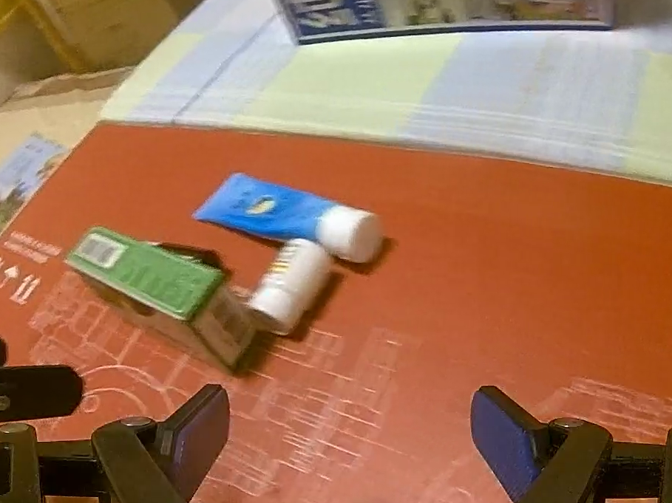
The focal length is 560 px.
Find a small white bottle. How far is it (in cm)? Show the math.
Pixel: (292, 283)
Endpoints: (262, 329), (317, 244)
Size in pixels = √((317 - 262)² + (329 - 244)²) = 101 px
True size ≈ 5.3 cm
Distance = focal length · true size / size in pixels = 560 · 5.3 / 101 = 29.4 cm
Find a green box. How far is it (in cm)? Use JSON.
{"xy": [173, 294], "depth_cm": 25.5}
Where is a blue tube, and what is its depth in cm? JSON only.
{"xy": [247, 204], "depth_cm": 35.9}
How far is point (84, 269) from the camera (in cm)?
29.0
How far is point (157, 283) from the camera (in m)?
0.262
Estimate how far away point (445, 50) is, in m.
0.406
